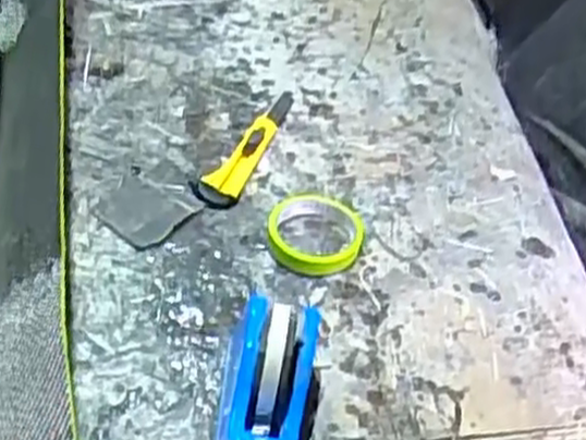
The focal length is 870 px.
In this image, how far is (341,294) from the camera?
802 mm

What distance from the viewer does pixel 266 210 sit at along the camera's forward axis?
86.5 centimetres

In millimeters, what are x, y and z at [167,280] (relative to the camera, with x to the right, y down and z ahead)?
(-116, 56, 799)

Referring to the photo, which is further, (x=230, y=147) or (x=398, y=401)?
(x=230, y=147)

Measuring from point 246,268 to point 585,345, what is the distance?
31.6 centimetres

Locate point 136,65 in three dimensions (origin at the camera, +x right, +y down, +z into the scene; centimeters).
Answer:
(-18.5, -18.2, 102.7)

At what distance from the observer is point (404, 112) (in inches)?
39.46

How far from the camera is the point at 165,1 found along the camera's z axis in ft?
3.690

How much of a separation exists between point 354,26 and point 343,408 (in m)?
0.555

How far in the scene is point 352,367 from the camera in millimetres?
753

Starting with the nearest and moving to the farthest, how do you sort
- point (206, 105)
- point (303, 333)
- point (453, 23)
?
point (303, 333) → point (206, 105) → point (453, 23)

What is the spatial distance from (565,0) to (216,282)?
4.396 feet

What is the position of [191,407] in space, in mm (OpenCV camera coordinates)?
(-83, 153, 703)

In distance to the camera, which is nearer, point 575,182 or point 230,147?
point 230,147

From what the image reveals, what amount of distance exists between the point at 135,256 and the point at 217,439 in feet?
0.690

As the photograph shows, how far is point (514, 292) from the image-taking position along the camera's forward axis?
0.826 metres

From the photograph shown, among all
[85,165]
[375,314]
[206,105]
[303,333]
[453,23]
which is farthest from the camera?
[453,23]

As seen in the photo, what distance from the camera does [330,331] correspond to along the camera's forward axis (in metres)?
0.773

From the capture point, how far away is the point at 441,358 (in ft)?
2.516

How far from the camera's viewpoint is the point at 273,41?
108.5cm

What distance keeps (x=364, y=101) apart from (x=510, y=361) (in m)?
0.379

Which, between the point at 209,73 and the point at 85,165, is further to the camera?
the point at 209,73

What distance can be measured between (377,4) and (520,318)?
51.2 centimetres
